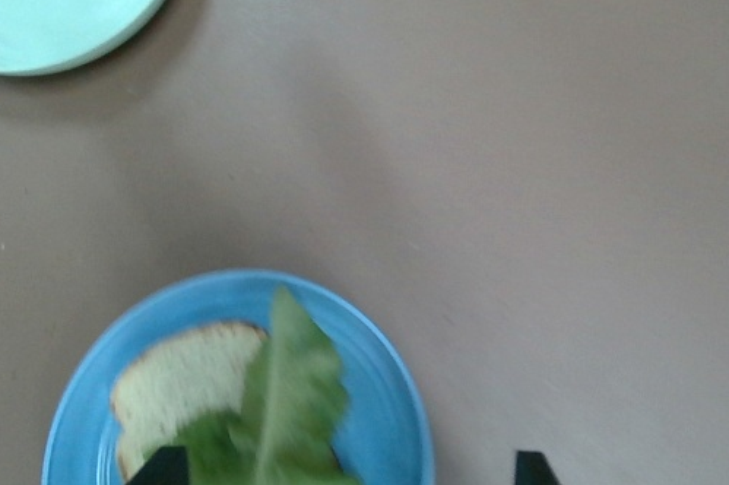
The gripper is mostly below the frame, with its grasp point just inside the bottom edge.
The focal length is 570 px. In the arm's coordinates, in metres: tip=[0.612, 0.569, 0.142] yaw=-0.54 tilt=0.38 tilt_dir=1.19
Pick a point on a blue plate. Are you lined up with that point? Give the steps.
Blue plate: pixel (382, 443)
Where the gripper would land: (387, 442)
Error right in the image ≈ -0.003 m
Error up in the image ≈ -0.001 m
Image right, in the arm's axes = (cos(yaw), sin(yaw)) = (cos(-0.54), sin(-0.54)) = (0.858, -0.514)
Image up, in the arm's axes = (-sin(yaw), cos(yaw)) = (0.514, 0.858)
Move = error right * image right + error up * image up = -0.003 * (0.858, -0.514) + (-0.001) * (0.514, 0.858) = (-0.003, 0.001) m
Goal = tip + move = (0.612, 0.569) + (-0.003, 0.001) = (0.609, 0.570) m
Distance to move = sqrt((-0.003)^2 + 0.001^2) = 0.003 m
Lined up (within 0.02 m)? 0.003 < 0.02, so yes
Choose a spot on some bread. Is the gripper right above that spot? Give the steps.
Bread: pixel (187, 377)
Where the gripper would land: (387, 442)
Error right in the image ≈ -0.103 m
Error up in the image ≈ 0.034 m
Image right, in the arm's axes = (cos(yaw), sin(yaw)) = (cos(-0.54), sin(-0.54)) = (0.858, -0.514)
Image up, in the arm's axes = (-sin(yaw), cos(yaw)) = (0.514, 0.858)
Move = error right * image right + error up * image up = -0.103 * (0.858, -0.514) + 0.034 * (0.514, 0.858) = (-0.071, 0.082) m
Goal = tip + move = (0.612, 0.569) + (-0.071, 0.082) = (0.541, 0.651) m
Distance to move = sqrt((-0.071)^2 + 0.082^2) = 0.108 m
Lined up (within 0.02 m)? 0.108 >= 0.02, so no
